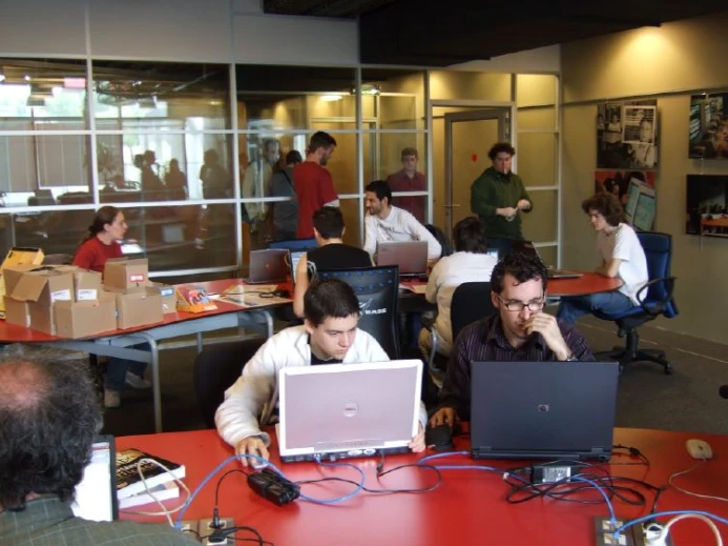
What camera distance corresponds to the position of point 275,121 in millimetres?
7366

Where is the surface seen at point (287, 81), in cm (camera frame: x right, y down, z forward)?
(-69, -171, 738)

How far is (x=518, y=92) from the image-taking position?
28.2 ft

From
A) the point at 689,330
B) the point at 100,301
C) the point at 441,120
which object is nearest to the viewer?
the point at 100,301

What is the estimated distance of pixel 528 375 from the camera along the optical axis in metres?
2.16

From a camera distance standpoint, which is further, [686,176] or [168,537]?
[686,176]

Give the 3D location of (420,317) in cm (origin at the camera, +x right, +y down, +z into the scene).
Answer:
(37, 29, 538)

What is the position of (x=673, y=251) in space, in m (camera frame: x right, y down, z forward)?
(2.78, -0.19, 7.36)

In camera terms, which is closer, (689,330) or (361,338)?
(361,338)

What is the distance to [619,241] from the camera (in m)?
5.73

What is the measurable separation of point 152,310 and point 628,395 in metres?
3.18

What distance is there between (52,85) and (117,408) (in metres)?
2.76

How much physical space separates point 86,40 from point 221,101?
3.92 ft

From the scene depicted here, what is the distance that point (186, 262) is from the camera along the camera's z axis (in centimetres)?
723

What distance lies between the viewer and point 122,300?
4.41 meters

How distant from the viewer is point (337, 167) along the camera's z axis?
7761 millimetres

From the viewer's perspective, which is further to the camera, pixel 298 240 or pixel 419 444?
pixel 298 240

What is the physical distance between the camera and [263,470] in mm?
2282

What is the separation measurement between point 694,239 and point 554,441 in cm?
548

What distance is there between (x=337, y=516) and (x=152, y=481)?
50 cm

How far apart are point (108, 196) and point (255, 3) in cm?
208

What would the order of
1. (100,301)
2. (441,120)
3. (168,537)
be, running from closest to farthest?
(168,537), (100,301), (441,120)

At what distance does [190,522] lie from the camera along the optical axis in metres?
1.98
